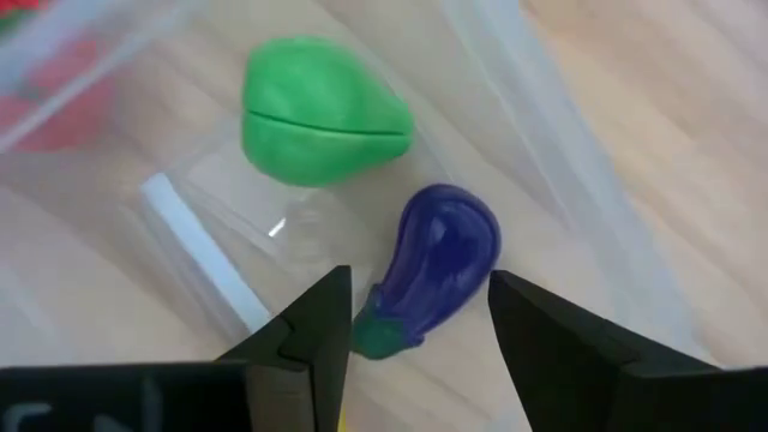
[request] If pixels are streamed from the bottom row upward, does the purple eggplant seen at (438, 270) arrive after the light green fruit seen at (324, 108)?
[reply] no
[request] If a scanner read this picture from top to bottom, which of the purple eggplant seen at (438, 270) or the light green fruit seen at (324, 108) would get scanned last?
[reply] the purple eggplant
